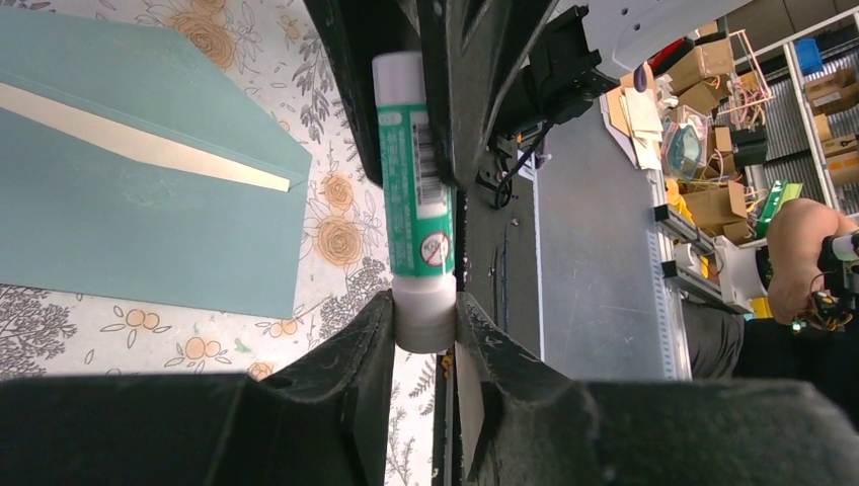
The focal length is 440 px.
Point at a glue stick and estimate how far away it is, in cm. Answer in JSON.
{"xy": [418, 197], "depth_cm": 11.5}
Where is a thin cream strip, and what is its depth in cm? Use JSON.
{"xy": [144, 147], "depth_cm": 26.5}
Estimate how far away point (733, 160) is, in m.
3.19
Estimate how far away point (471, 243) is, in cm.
44.9
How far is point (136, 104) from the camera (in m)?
0.27
